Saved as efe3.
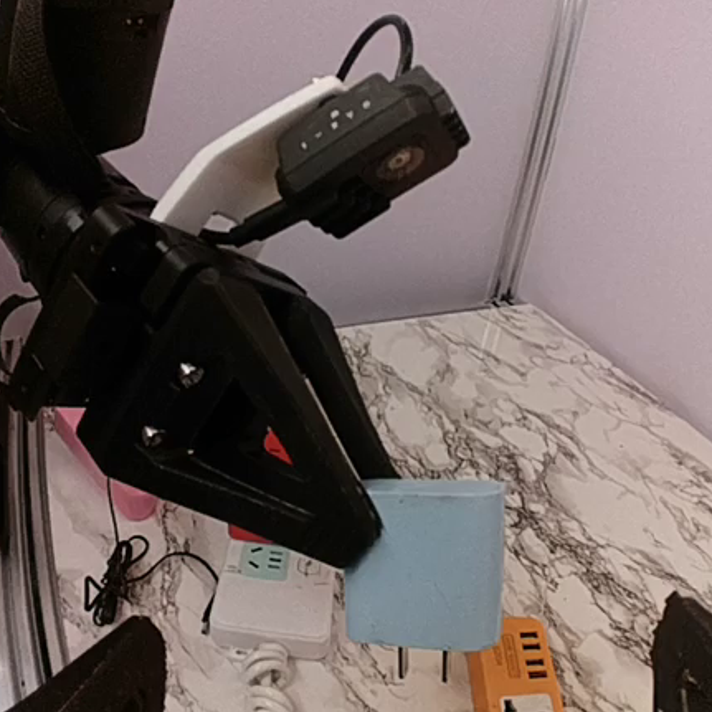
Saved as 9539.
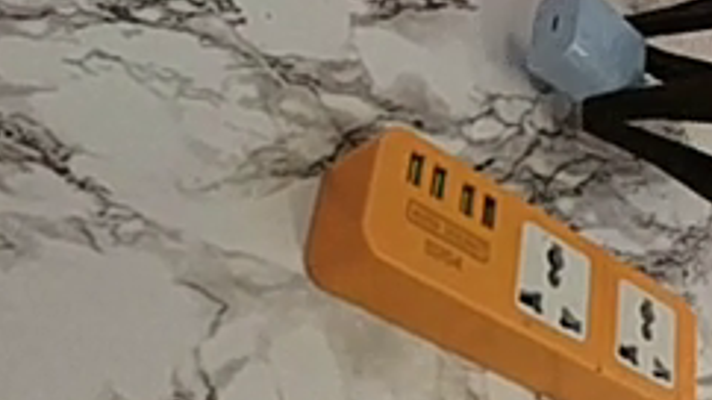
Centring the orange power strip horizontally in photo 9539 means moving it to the left.
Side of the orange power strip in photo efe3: right.
